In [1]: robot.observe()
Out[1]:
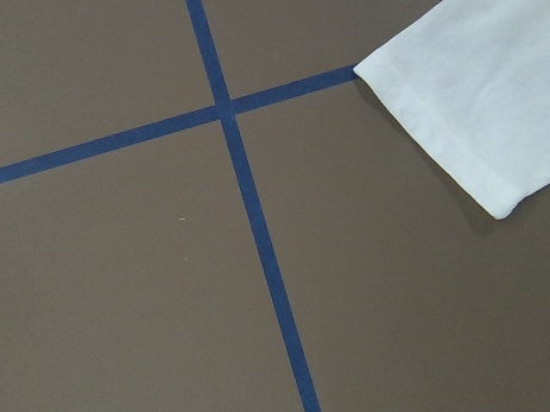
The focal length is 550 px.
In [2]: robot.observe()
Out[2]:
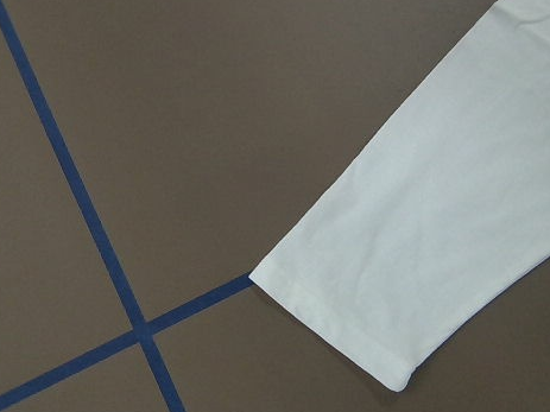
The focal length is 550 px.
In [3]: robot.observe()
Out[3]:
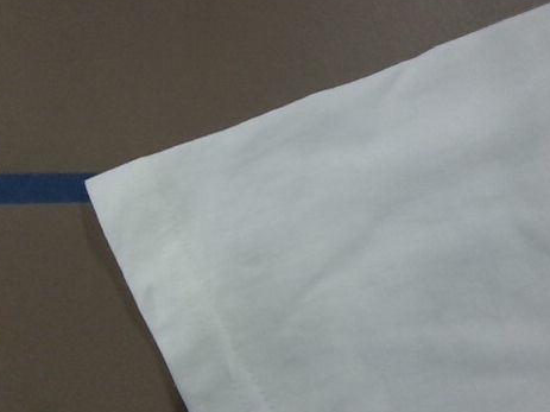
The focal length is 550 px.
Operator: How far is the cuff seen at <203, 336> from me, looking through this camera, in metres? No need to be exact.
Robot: 0.17 m
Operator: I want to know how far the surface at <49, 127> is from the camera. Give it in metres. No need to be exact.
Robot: 0.18 m
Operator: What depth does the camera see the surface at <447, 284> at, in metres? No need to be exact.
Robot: 0.18 m
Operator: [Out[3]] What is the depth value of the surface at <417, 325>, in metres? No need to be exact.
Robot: 0.18 m
